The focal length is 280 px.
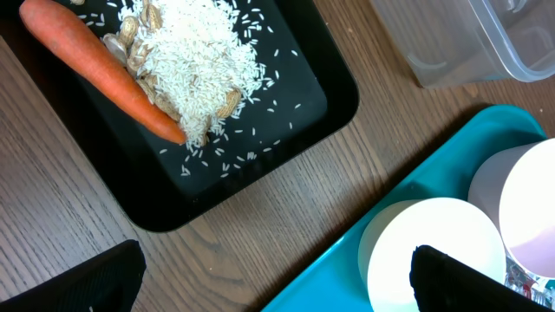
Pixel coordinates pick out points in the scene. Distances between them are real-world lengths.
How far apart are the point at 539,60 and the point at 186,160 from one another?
256 mm

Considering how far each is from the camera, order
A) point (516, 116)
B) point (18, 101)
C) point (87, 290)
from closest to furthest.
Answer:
point (87, 290) → point (18, 101) → point (516, 116)

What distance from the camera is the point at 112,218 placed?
0.225m

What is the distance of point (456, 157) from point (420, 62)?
9.7 cm

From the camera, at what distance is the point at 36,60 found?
0.186 metres

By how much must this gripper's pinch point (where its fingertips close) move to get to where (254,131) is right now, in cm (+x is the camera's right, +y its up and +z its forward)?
(-1.9, 5.5, 14.0)

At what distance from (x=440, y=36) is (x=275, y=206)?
18.1 centimetres

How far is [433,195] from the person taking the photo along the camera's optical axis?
10.40 inches

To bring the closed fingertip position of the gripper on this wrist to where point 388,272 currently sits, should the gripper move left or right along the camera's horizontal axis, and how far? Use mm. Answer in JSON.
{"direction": "right", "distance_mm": 84}

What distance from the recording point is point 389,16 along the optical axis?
23.8 cm

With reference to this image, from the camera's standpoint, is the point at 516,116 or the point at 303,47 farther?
the point at 516,116

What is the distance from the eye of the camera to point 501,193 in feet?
0.732

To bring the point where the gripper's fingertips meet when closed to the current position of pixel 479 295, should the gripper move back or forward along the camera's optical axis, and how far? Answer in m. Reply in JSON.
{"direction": "back", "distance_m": 0.030}

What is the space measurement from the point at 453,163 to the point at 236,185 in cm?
20.5

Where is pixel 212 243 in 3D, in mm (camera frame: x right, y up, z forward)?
(-56, -73, 239)

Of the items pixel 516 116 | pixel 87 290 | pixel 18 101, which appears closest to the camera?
pixel 87 290

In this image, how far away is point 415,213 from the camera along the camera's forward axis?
211mm

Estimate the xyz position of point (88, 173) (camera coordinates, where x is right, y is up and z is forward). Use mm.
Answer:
(-150, -13, 220)

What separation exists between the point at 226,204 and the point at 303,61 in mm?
138

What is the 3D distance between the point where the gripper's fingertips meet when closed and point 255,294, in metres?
0.176

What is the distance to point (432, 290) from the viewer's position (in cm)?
8.3

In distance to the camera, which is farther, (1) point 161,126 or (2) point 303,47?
(2) point 303,47

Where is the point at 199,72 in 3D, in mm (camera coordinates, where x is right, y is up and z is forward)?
(-59, 63, 210)

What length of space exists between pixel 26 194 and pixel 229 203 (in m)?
0.154

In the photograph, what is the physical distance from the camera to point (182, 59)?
0.206 meters

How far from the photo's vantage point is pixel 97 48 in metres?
0.194

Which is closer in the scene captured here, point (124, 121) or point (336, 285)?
point (124, 121)
